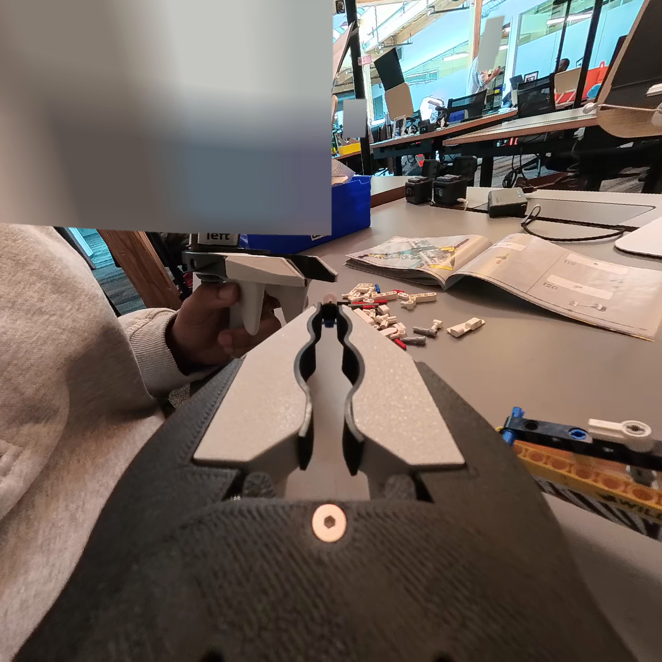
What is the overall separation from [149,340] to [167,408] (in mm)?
72

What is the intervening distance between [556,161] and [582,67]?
1.357 m

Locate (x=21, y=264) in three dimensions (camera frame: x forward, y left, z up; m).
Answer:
(0.174, 0.194, 0.041)

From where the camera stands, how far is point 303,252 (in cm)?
59.3

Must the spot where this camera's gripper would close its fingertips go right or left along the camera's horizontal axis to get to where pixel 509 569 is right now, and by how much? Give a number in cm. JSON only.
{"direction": "right", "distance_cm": 2.9}

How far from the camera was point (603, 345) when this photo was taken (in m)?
0.224

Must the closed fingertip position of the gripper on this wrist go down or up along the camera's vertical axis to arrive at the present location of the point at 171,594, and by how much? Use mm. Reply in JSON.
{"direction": "down", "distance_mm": 54}

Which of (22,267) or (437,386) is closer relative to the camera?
(437,386)

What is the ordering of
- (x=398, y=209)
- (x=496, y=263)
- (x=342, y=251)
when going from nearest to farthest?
(x=496, y=263)
(x=342, y=251)
(x=398, y=209)

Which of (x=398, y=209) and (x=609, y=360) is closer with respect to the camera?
(x=609, y=360)

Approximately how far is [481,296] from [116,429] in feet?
1.232

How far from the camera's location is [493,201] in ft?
1.753

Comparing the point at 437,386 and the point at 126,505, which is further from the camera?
the point at 437,386

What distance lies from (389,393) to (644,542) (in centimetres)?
15.5

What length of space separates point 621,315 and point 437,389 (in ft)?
0.910

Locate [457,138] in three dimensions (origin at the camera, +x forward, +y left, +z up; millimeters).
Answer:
(1919, -871, 1330)

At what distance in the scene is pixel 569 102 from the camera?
3.172m

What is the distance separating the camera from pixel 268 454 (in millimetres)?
65

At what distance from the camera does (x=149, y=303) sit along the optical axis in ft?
5.773

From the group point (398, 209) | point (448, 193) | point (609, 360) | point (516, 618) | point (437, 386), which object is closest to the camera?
point (516, 618)

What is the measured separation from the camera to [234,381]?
0.281 ft

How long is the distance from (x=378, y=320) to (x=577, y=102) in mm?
3452

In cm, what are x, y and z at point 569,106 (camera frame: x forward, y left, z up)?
(301.9, -259.2, 244.2)

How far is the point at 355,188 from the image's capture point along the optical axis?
0.574 m

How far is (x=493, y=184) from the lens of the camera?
3384 mm

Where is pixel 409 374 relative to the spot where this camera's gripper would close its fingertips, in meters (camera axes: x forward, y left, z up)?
(-0.064, -0.025, -0.028)

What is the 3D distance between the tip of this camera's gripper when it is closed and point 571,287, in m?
0.280
